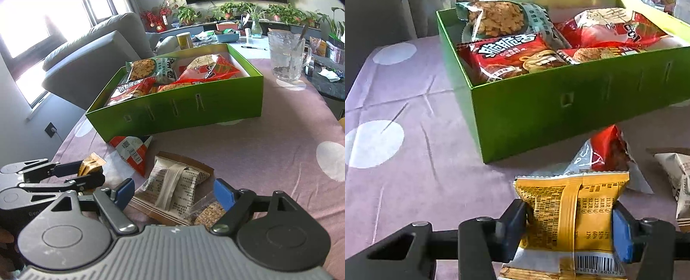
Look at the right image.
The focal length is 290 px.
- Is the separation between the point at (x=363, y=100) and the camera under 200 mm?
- no
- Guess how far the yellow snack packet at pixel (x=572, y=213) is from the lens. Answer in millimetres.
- Roughly 131 mm from the viewpoint.
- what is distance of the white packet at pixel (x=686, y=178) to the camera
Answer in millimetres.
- Approximately 170 mm.
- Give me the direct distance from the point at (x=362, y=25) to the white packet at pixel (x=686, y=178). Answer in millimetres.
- About 577 mm.
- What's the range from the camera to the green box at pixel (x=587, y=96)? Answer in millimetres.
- About 231 mm from the camera.
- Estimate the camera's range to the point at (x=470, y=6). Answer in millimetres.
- Its depth is about 327 mm.
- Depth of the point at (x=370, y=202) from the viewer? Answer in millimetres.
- I'd say 209 mm.
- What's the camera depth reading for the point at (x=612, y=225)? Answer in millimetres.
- 125 mm.
